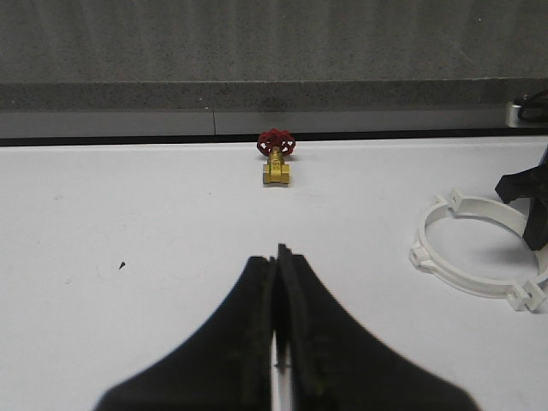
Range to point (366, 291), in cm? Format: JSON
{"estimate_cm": 41.2}
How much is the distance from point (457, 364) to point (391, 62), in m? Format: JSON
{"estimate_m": 0.411}
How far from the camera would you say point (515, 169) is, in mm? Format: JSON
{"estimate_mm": 567}
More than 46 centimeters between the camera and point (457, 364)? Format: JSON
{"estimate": false}
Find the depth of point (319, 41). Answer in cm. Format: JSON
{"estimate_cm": 66.9}
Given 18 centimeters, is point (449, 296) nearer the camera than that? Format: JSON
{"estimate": false}
